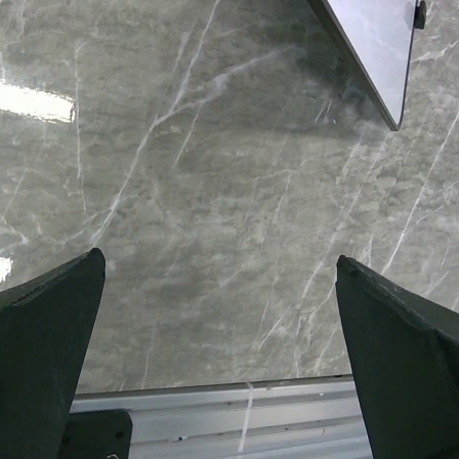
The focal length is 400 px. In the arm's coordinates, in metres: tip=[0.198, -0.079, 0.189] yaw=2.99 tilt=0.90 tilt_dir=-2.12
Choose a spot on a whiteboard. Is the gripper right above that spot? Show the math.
Whiteboard: pixel (370, 3)
Going straight down, the gripper lands at: (127, 221)
Offset right in the image ≈ 0.114 m
Offset up in the image ≈ 0.135 m
Image right, in the arm's axes = (cos(yaw), sin(yaw)) = (cos(2.99), sin(2.99)) = (-0.989, 0.151)
Image up, in the arm's axes = (-sin(yaw), cos(yaw)) = (-0.151, -0.989)
Move = offset right × image right + offset up × image up = 0.114 × (-0.989, 0.151) + 0.135 × (-0.151, -0.989) = (-0.133, -0.116) m
Target = tip + move = (0.198, -0.079) + (-0.133, -0.116) = (0.065, -0.195) m
Length of the move = √((-0.133)² + (-0.116)²) = 0.176 m
Lined up (within 0.02 m)? 0.176 ≥ 0.02, so no
